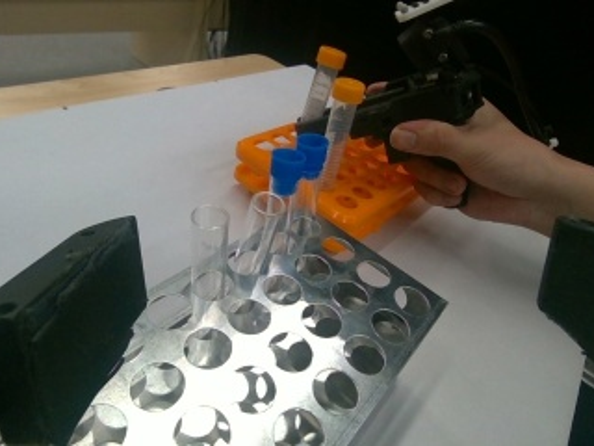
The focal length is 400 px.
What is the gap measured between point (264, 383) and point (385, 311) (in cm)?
7.2

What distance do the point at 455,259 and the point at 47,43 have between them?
235.0 centimetres

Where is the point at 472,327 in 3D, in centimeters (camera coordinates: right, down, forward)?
(13.2, 7.9, 30.0)

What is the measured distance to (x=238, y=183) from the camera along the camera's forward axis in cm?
37.1

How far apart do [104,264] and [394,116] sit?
0.25 m

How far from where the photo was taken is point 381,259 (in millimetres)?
222

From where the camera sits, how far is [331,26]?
1.33 meters

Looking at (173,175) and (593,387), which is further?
(173,175)

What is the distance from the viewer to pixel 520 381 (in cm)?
27.2

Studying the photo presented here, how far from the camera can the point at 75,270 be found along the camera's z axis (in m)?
0.07

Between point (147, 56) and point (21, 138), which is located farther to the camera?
point (147, 56)

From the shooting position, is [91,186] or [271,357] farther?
[91,186]

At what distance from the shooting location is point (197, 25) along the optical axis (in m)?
1.73

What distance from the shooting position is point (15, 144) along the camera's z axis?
1.118 ft

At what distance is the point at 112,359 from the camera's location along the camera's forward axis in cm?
7.4

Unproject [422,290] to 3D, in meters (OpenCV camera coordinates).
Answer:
(0.066, 0.035, 0.210)

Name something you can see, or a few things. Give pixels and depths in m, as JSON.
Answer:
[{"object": "metal rack", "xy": [296, 350], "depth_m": 0.166}]

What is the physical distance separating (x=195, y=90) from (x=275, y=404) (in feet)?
1.45
